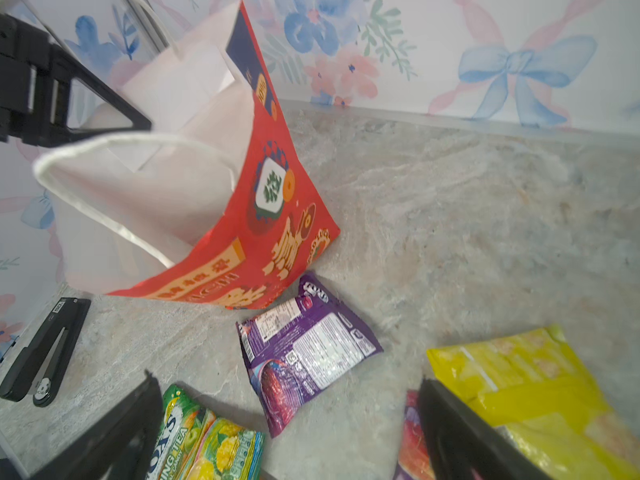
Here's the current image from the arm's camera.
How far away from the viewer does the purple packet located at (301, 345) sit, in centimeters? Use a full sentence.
From the lens, the purple packet located at (301, 345) is about 31.3 centimeters away.
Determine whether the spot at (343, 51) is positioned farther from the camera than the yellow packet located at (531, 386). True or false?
true
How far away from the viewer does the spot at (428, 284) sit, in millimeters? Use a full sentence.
The distance between the lens and the spot at (428, 284) is 365 millimeters.
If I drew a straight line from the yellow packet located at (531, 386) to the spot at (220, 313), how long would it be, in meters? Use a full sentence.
The 3D distance between the yellow packet located at (531, 386) and the spot at (220, 313) comes to 0.365 meters.
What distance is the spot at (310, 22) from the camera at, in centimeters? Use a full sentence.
The spot at (310, 22) has a depth from the camera of 45.6 centimeters.
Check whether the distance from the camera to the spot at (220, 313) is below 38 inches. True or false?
true
